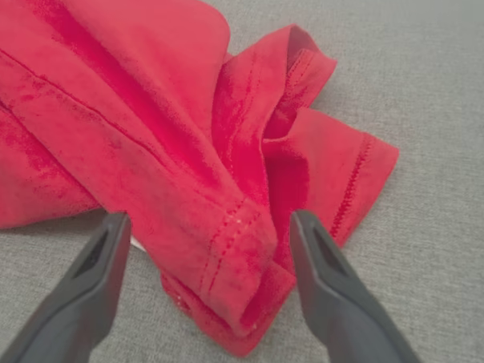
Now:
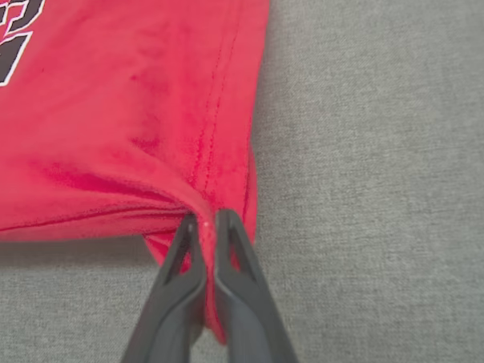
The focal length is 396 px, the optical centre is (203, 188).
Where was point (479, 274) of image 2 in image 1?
out of view
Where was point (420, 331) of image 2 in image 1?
out of view
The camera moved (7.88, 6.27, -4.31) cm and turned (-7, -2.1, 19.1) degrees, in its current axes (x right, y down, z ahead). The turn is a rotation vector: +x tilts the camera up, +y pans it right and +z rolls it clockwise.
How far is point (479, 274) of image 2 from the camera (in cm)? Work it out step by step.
Same point in image 1: out of view, so can't triangulate
Depth: about 11.9 cm
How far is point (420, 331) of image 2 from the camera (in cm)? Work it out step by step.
Same point in image 1: out of view, so can't triangulate
Depth: about 11.9 cm
